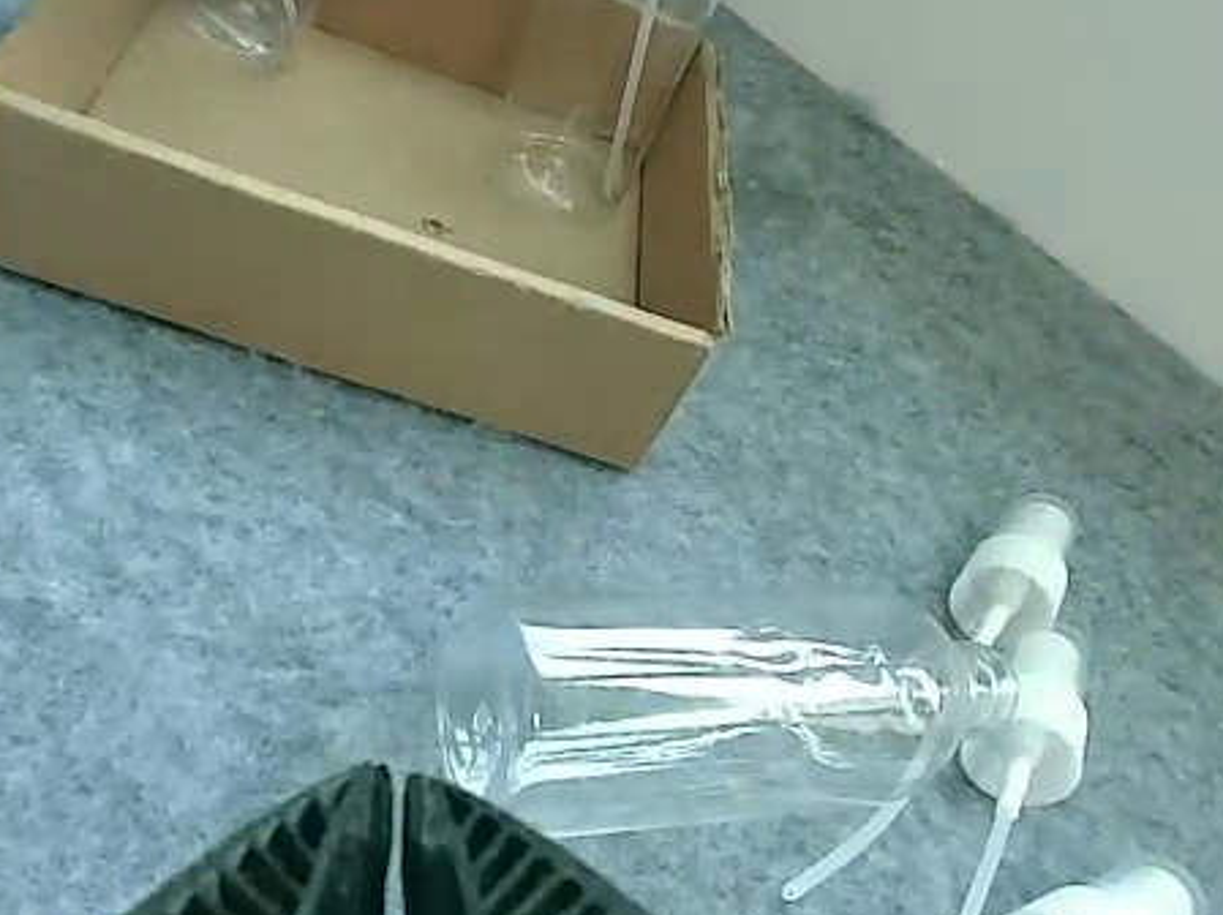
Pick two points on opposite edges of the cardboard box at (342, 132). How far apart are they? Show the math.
Real span ≈ 15.7 cm
Opposite edges: (17, 27), (727, 258)
Apparent span = √((727 − 17)² + (258 − 27)²) = 747 px
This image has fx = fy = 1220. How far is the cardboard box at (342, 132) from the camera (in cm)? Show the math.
Distance from the camera = focal length × real span / apparent span = 1220 × 15.7 / 747 = 25.6 cm
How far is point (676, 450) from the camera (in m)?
0.294
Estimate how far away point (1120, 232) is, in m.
0.413
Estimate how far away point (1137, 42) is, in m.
0.388
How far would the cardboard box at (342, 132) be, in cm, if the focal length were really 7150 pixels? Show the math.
Distance from the camera = focal length × real span / apparent span = 7150 × 15.7 / 747 = 150.3 cm
